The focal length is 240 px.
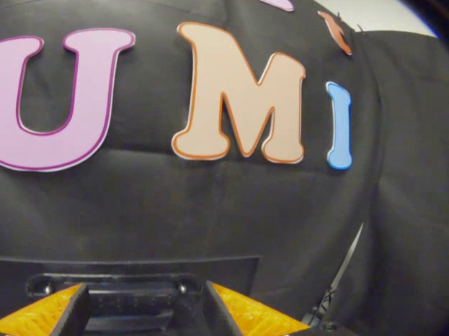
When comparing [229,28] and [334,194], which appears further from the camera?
[334,194]

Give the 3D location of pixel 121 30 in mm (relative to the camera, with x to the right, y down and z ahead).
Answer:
(-150, -288, 323)

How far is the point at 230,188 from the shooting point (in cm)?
44.4

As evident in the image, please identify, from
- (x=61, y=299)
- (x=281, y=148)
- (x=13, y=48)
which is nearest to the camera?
(x=61, y=299)

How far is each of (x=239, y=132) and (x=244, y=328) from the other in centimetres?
38.5

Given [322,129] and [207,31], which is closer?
[207,31]

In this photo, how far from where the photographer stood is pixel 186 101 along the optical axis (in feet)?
1.277

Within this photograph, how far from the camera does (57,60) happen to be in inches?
11.14

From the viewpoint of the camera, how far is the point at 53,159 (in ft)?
0.968

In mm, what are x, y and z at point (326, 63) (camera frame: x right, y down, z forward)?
(330, -356, 594)

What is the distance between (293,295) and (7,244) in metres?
0.745

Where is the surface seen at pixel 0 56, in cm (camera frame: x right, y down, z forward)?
(-35.3, -25.5, 22.5)

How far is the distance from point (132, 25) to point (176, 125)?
23.7 cm

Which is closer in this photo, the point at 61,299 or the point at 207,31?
the point at 61,299

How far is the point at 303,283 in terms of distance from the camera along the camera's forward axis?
60.9cm

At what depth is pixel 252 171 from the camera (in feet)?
1.521

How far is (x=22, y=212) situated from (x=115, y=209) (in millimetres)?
164

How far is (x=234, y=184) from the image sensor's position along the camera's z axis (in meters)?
0.447

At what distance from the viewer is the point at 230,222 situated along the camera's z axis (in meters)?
0.453

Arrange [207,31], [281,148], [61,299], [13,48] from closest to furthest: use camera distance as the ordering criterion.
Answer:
[61,299] < [13,48] < [207,31] < [281,148]

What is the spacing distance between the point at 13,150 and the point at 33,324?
0.343m

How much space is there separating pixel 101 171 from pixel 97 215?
85 millimetres

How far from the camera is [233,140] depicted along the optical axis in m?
0.433
